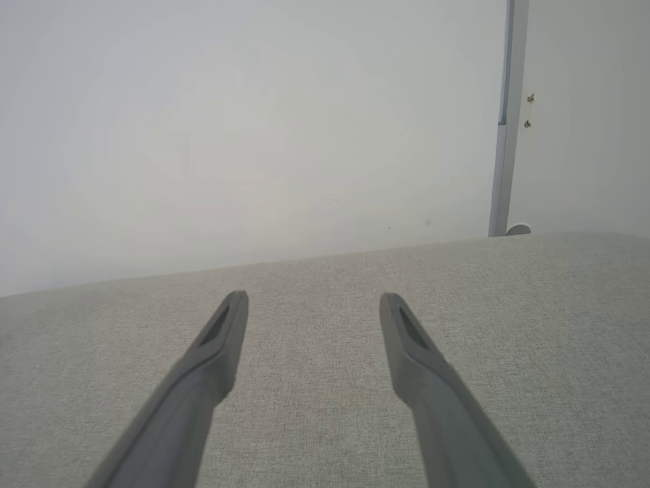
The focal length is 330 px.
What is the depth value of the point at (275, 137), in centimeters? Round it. 50 cm.
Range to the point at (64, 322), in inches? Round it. 15 in.
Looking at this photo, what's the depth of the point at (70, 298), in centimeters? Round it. 45 cm.
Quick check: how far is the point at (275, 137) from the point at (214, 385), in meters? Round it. 0.46 m.
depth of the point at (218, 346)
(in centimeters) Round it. 8 cm.
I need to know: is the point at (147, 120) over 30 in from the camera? No.
